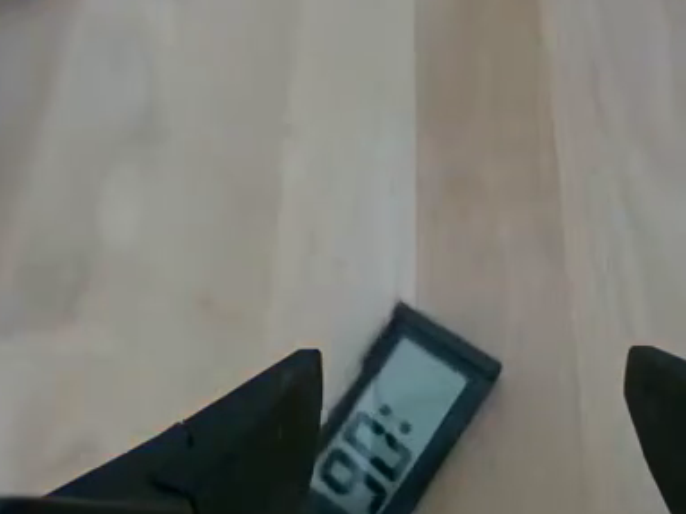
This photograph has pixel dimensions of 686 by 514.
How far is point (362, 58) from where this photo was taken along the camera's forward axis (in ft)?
0.73

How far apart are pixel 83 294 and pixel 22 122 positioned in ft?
0.27

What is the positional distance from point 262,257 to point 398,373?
6.4 cm

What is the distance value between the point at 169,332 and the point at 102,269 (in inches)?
1.37

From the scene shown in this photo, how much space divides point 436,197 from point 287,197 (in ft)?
0.17

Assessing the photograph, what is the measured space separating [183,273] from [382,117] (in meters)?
0.09

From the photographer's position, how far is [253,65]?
0.23 metres

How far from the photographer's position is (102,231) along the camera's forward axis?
0.698 ft

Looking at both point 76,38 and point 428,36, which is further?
point 76,38

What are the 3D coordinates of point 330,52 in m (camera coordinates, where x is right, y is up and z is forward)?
(-0.004, 0.078, 0.225)

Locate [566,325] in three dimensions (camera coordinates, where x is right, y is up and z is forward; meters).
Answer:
(0.068, -0.021, 0.169)

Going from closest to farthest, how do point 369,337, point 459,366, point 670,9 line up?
point 459,366
point 369,337
point 670,9

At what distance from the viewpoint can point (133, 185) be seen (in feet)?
0.72

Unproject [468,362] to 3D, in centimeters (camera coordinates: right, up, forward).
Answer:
(3.5, -3.0, 15.9)

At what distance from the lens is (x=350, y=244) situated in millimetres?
193

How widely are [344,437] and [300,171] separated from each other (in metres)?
0.09

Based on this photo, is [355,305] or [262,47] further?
[262,47]

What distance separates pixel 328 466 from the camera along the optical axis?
0.16 metres

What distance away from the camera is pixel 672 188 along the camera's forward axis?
178 mm

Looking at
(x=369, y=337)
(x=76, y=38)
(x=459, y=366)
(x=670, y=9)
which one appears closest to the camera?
(x=459, y=366)

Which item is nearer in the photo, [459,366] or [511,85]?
[459,366]

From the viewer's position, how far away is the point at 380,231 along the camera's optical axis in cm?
19.3

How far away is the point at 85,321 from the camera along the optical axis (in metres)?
0.20
